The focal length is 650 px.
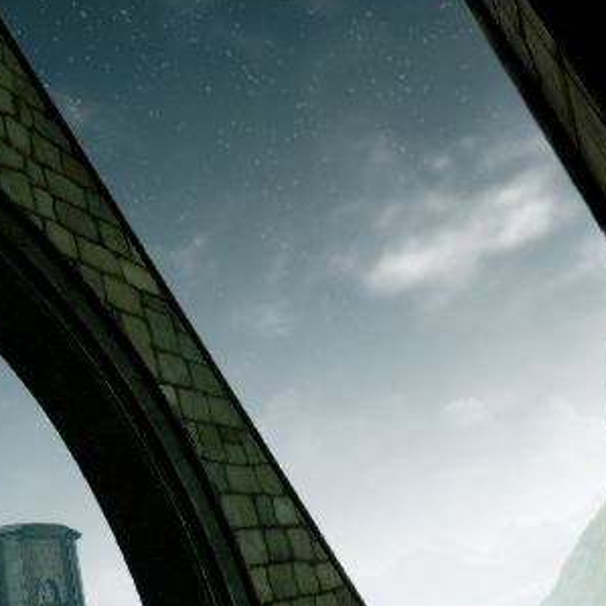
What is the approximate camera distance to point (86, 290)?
504 cm

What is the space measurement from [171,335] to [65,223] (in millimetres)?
1231

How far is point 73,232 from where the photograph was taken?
207 inches

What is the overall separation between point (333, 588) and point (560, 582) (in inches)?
2867

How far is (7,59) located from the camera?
5.68 m

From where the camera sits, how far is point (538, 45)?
1.78 metres

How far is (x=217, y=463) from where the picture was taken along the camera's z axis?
5.35 metres

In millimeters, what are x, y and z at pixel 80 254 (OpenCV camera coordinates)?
(-1676, -355, 5164)

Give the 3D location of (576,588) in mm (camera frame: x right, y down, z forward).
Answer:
(27857, 29028, 62109)

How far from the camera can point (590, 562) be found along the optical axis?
203ft

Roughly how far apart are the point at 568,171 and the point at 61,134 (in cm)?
486

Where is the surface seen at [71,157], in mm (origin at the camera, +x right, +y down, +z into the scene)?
(-1937, -1227, 5807)

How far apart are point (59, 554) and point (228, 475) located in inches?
1020

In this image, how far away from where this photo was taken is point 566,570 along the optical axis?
218 feet

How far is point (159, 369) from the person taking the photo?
5278mm

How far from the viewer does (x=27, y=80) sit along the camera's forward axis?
5807 mm
